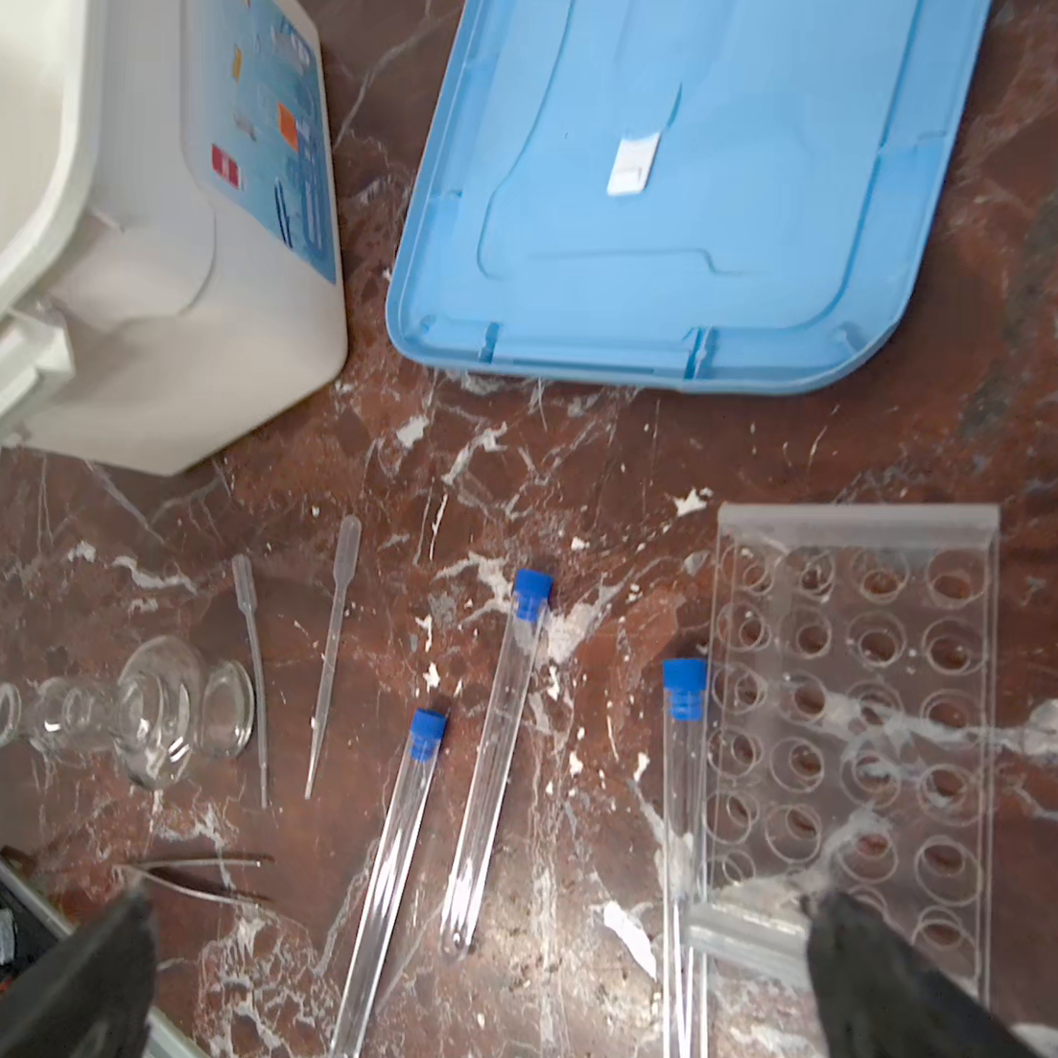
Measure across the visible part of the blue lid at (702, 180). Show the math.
Physical span ~ 24.8 cm
Edges: (417, 180), (942, 180)
Apparent span = 942 - 417 = 525 px
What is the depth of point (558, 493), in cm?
29.7
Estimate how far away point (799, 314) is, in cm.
24.7
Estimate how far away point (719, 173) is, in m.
0.275
